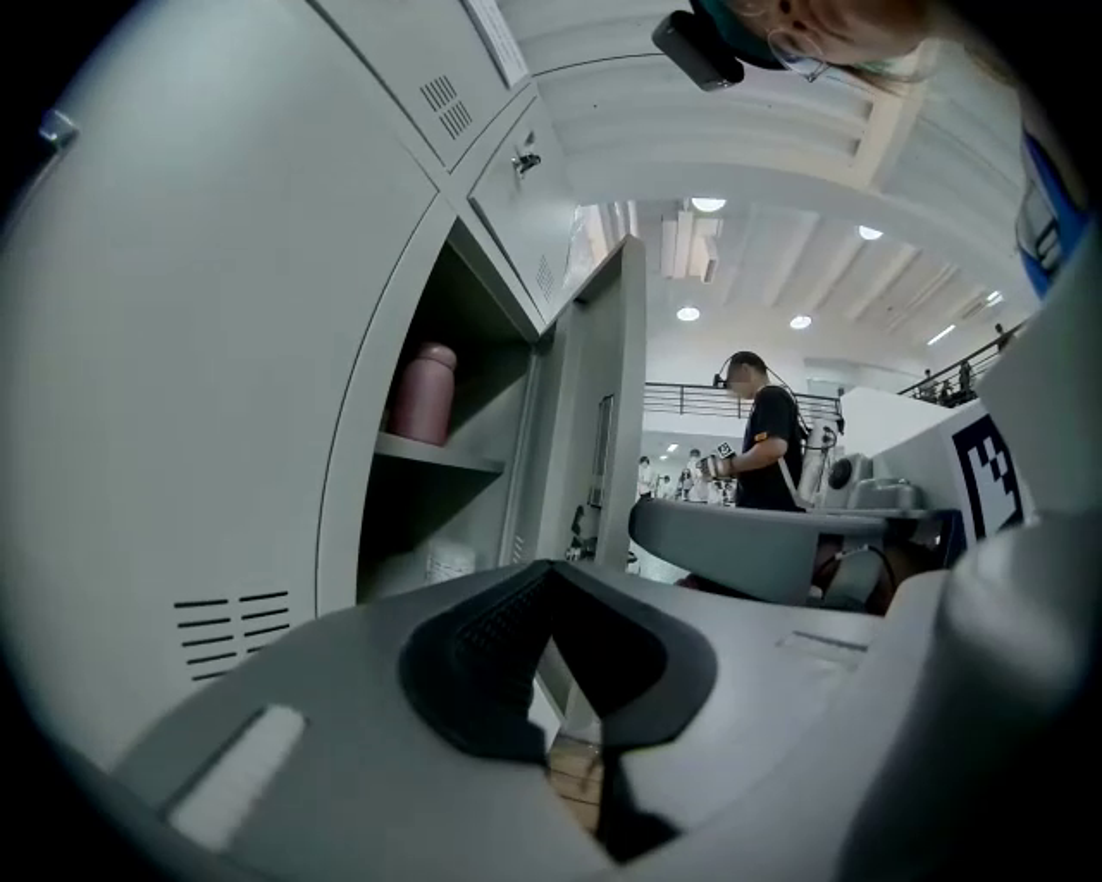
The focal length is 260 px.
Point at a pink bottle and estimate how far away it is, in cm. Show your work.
Location: (426, 390)
Edges: (400, 385), (452, 398)
Size in the image = sqrt((452 - 400)^2 + (398 - 385)^2) = 54 px
Physical size ≈ 6.9 cm
Depth = focal length * physical size / size in the image = 260 * 6.9 / 54 = 33.2 cm
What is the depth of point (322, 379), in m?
0.120
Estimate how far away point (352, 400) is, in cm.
14.1
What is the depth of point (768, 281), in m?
3.751
